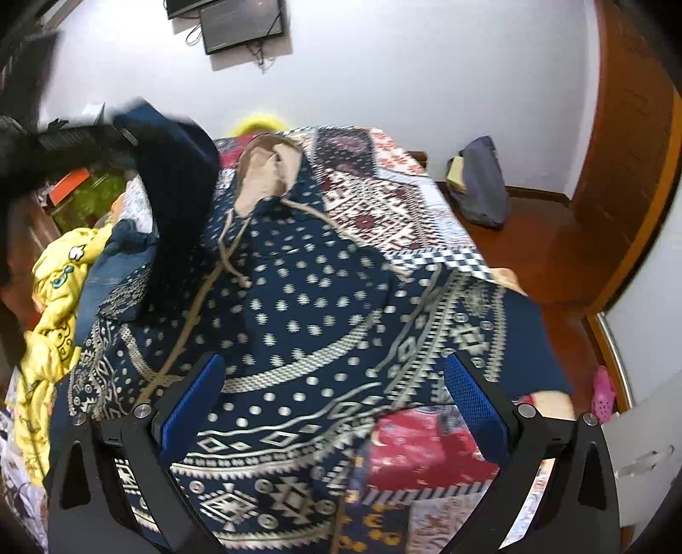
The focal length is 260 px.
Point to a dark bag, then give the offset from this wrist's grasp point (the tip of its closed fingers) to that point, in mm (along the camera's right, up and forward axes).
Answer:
(482, 183), offset (748, 528, 967)

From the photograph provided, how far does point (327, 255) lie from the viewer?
11.92 inches

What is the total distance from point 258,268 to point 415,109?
4.172ft

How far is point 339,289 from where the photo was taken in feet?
0.899

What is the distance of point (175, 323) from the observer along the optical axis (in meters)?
0.266

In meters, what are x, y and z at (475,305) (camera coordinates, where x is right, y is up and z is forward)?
(0.153, -0.026, 0.251)

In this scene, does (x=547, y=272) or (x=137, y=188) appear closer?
(x=137, y=188)

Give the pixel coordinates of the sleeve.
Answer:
(179, 200)

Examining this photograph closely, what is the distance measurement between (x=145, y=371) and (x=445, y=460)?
0.997 ft

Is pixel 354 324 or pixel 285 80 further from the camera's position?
pixel 285 80

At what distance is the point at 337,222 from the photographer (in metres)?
0.435

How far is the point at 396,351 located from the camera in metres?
0.230

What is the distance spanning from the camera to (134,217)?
17.74 inches

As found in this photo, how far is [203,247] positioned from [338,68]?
1.141 metres

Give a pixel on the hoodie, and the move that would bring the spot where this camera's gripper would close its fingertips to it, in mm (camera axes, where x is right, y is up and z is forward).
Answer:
(299, 307), offset (-35, 11, 132)

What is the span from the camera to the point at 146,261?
427mm

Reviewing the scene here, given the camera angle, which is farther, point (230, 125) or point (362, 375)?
point (230, 125)

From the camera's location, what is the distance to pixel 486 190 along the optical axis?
1098 millimetres

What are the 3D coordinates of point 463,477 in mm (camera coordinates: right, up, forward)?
(99, -149, 139)

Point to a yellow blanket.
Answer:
[56,290]

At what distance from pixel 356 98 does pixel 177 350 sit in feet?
4.258

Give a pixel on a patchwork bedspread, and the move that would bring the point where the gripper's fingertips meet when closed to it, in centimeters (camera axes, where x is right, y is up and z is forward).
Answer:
(384,200), offset (9.3, 18.5, 33.0)
